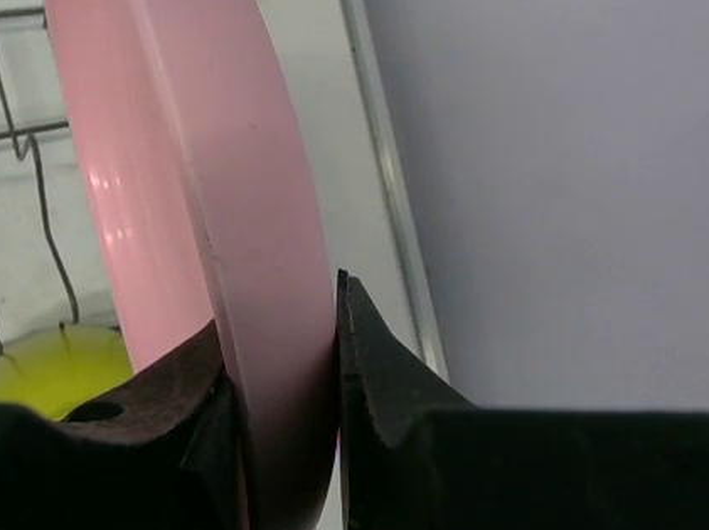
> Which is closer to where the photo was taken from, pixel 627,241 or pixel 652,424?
Pixel 652,424.
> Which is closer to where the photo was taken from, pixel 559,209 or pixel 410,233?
Pixel 559,209.
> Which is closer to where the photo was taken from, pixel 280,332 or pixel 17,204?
Pixel 280,332.
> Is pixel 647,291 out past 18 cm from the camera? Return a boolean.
True
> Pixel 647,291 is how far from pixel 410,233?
Roughly 16.7 cm.
